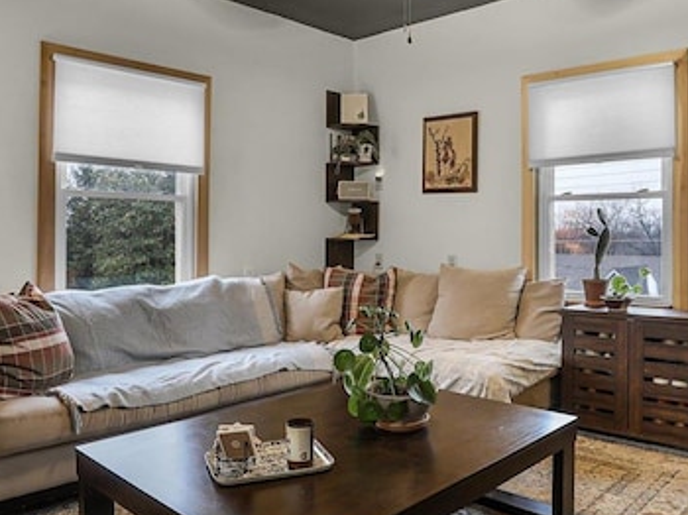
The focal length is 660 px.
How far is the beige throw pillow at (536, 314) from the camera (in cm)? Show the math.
Endpoints: (540, 280), (540, 340)
Real span ≈ 36.5 cm
Span in pixels = 340 − 280 = 60 px
Depth = focal length × real span / span in pixels = 660 × 36.5 / 60 = 401.5 cm
